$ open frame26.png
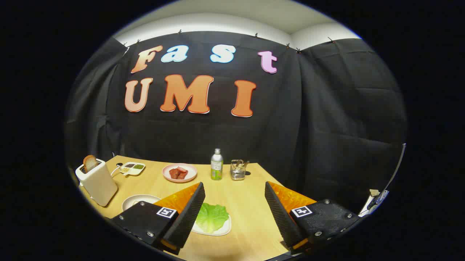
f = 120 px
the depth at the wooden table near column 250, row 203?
around 40.8 cm

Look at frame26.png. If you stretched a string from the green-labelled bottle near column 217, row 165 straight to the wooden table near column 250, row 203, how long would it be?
around 26.5 cm

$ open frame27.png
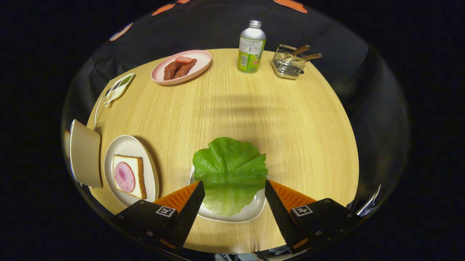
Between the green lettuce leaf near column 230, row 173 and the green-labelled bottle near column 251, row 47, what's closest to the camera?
the green lettuce leaf

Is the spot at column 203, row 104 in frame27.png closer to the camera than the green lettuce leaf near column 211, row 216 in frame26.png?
yes

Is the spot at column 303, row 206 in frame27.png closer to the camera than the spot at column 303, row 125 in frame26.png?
yes

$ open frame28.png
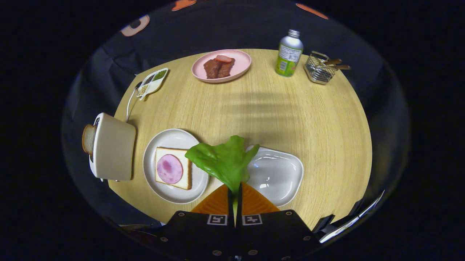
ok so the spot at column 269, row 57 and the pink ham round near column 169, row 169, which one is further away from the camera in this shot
the spot at column 269, row 57

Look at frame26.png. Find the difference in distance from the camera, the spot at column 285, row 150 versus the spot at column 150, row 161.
around 19.2 cm

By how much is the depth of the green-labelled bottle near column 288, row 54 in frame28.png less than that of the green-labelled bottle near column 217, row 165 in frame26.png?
35.3 cm

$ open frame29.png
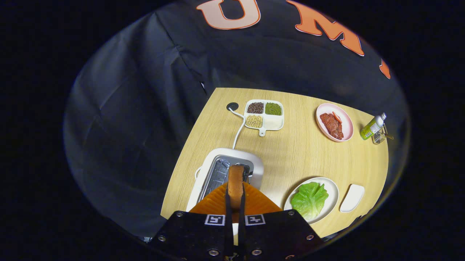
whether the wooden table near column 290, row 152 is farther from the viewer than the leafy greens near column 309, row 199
yes

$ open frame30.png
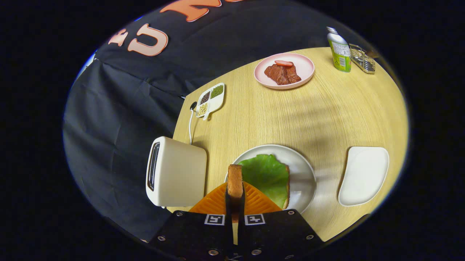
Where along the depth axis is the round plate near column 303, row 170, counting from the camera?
around 19.6 cm

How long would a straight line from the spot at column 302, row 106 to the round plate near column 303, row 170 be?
around 17.3 cm

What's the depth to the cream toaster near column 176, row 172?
around 25.9 cm

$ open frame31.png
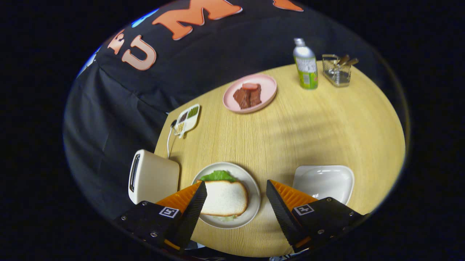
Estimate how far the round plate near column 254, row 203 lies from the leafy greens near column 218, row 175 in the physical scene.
around 11.9 cm

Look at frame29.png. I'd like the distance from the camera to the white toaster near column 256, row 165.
around 21.6 cm

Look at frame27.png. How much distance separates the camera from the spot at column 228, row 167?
around 17.3 cm

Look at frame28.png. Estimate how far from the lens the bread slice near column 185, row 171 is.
around 24.4 cm

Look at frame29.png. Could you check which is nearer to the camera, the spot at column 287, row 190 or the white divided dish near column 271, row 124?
the spot at column 287, row 190

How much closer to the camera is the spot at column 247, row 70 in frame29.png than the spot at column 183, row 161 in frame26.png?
19.8 cm

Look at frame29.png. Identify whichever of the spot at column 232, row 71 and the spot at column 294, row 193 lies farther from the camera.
the spot at column 232, row 71

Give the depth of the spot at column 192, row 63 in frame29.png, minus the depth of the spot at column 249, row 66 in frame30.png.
18.4 cm

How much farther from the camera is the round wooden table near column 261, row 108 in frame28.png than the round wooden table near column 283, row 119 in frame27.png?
4.5 cm

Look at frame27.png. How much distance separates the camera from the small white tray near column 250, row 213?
around 16.4 cm

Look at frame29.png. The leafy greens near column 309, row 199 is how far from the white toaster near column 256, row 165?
around 24.1 cm

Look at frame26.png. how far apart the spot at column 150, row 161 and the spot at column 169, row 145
around 21.6 cm

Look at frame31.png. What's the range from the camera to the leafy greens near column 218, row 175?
around 28.4 cm

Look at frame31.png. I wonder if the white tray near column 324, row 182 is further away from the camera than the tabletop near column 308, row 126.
no

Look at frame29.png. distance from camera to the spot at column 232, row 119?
around 49.4 cm

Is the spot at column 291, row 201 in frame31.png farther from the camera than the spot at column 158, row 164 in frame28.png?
no

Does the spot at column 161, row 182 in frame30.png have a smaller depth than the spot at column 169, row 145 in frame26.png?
yes

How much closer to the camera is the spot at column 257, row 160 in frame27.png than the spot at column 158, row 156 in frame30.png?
6.3 cm

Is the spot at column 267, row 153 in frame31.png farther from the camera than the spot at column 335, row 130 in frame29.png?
no

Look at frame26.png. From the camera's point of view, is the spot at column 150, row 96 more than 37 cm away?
yes

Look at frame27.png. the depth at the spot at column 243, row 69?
around 28.3 cm

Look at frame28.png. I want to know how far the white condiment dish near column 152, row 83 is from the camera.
around 36.9 cm

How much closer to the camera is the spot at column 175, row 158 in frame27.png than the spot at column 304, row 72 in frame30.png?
6.5 cm

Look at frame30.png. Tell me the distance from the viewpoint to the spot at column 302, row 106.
around 25.5 cm

